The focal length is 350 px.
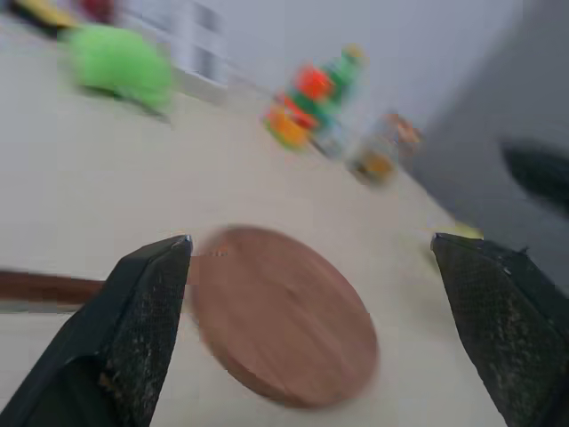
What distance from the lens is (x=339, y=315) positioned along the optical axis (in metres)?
0.255

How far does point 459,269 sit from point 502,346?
2.1 centimetres

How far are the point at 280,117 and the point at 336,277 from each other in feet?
0.985

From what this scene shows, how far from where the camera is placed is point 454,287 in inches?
3.59

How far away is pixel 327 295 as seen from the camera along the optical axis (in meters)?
0.266

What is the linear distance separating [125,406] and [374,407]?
0.653ft

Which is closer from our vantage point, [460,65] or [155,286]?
[155,286]

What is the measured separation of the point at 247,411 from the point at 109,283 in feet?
0.442

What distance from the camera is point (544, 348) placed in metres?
0.061

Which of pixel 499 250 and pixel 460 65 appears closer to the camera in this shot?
pixel 499 250

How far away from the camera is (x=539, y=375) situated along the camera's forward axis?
0.204 ft

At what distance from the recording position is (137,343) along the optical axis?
0.066m

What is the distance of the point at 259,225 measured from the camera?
31.3 centimetres

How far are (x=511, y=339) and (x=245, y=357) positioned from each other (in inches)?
5.61

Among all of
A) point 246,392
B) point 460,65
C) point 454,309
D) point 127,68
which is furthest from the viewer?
point 460,65

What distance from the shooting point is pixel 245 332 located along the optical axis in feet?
0.649

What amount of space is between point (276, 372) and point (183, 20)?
20.63 inches

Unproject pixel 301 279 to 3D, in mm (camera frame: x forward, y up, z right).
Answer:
(264, -49, 14)

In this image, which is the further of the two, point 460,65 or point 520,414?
point 460,65

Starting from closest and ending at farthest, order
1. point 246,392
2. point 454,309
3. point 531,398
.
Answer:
point 531,398, point 454,309, point 246,392

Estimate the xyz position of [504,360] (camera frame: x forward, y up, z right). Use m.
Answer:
(0.071, -0.030, 0.045)

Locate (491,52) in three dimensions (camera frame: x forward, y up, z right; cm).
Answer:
(82.3, 39.1, 49.5)

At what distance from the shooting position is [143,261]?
0.250 feet
